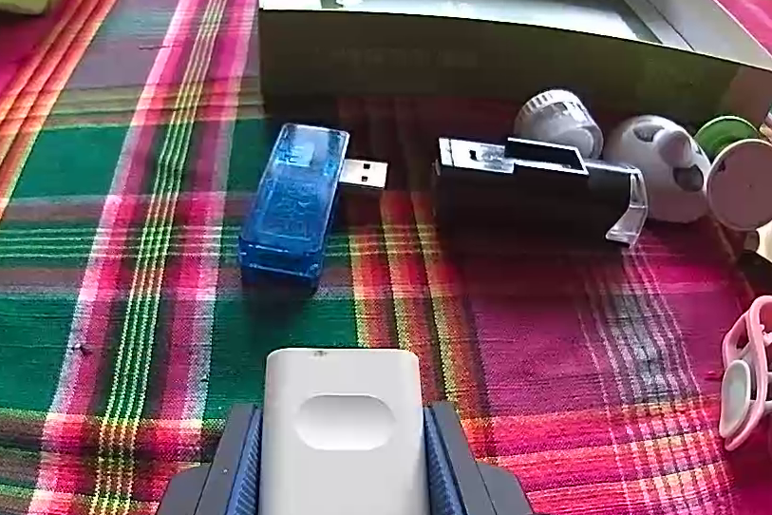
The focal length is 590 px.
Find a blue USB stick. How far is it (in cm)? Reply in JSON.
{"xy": [283, 234], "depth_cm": 14.8}
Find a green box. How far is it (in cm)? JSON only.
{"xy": [626, 41], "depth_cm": 19.2}
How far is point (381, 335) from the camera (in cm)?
14.8
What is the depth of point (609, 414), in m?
0.135
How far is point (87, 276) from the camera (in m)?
0.155
